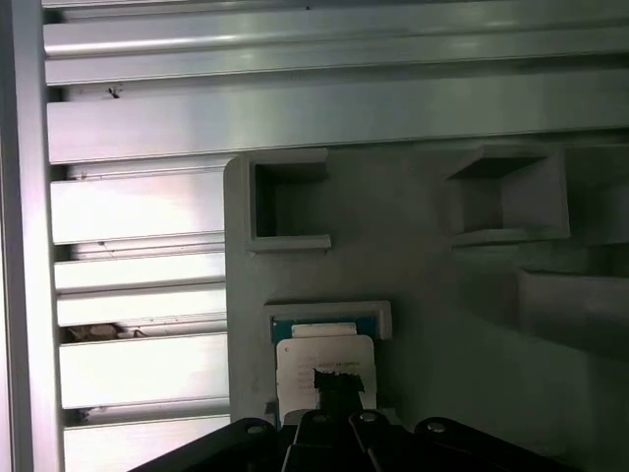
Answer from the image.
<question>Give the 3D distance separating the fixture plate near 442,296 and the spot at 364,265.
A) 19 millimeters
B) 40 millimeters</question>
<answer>B</answer>
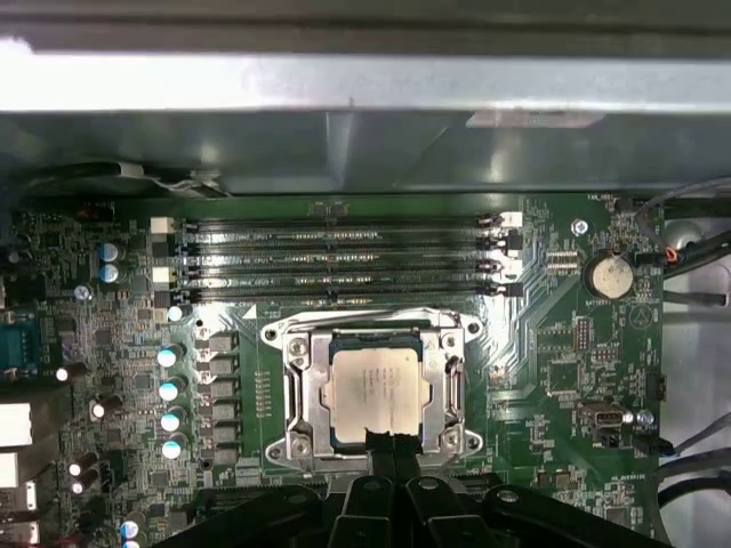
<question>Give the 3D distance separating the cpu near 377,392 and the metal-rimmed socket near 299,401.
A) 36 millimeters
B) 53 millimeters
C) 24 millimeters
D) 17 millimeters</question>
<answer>A</answer>
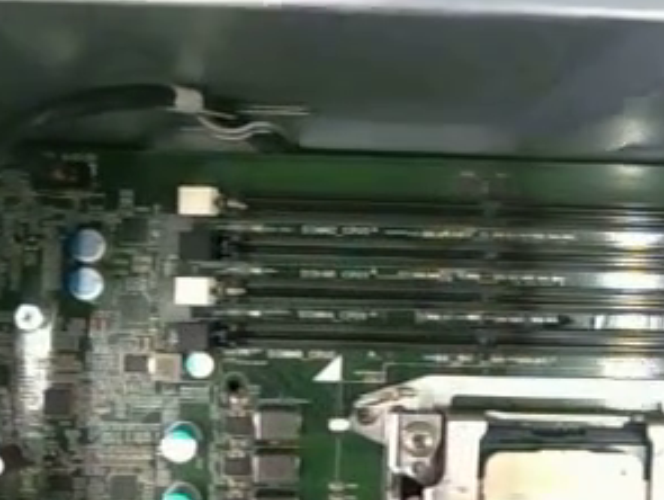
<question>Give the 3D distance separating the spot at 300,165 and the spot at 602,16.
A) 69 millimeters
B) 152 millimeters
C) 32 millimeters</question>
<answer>B</answer>
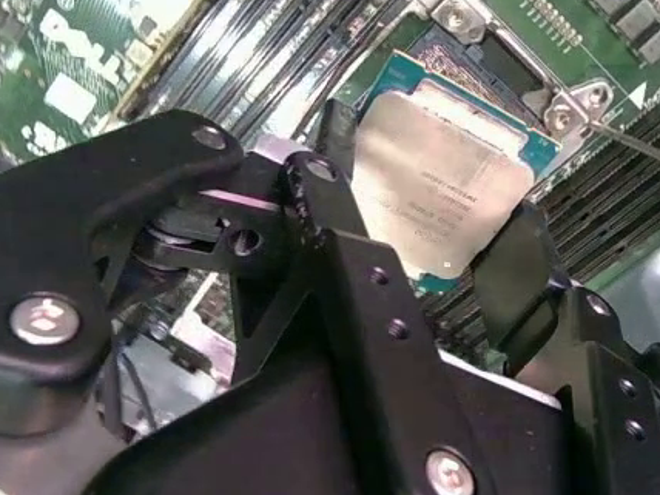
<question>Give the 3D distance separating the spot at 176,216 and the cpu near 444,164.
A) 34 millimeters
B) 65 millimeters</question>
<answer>B</answer>
